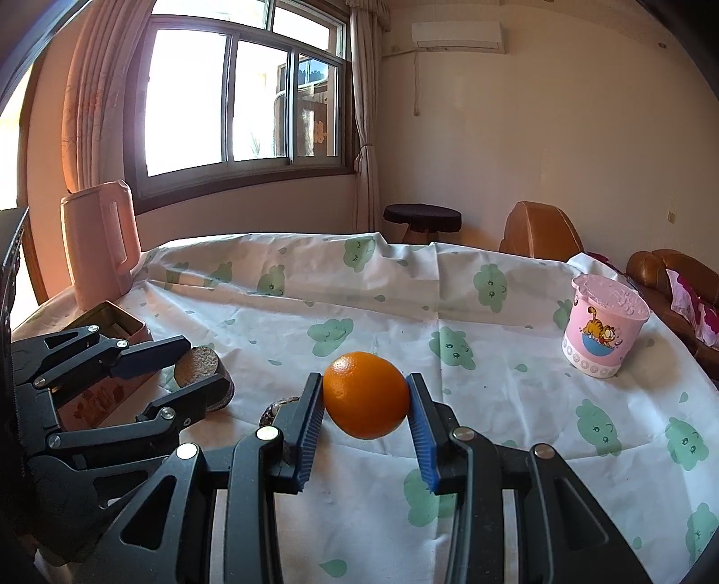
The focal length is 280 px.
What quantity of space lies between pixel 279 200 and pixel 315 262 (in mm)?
1443

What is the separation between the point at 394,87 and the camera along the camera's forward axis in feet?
6.18

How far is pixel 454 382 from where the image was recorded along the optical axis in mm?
218

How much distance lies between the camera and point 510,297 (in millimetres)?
304

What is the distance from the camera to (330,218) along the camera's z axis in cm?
205.2

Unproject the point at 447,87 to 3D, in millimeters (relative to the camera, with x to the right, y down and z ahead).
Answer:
(723, -1890, 1693)

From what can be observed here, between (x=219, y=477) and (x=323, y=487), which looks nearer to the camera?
(x=219, y=477)

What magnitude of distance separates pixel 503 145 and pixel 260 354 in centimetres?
236.9

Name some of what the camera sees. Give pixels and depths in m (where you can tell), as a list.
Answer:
- tan-topped fruit (198, 360): 0.148 m
- dark fruit (273, 411)
- pink cartoon mug (602, 333)
- pink jug (101, 242)

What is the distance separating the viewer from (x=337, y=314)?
0.32m

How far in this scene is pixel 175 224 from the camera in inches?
40.61

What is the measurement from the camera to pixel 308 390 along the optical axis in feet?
0.34

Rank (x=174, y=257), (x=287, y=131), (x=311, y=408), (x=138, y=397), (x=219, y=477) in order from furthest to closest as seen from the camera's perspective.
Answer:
1. (x=287, y=131)
2. (x=174, y=257)
3. (x=138, y=397)
4. (x=311, y=408)
5. (x=219, y=477)

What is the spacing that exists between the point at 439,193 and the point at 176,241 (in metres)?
2.21

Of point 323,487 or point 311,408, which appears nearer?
point 311,408

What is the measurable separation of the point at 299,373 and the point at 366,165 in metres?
2.21

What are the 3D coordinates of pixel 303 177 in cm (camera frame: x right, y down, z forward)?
(-40.3, -90.3, 169.7)

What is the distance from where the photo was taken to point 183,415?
0.10 m
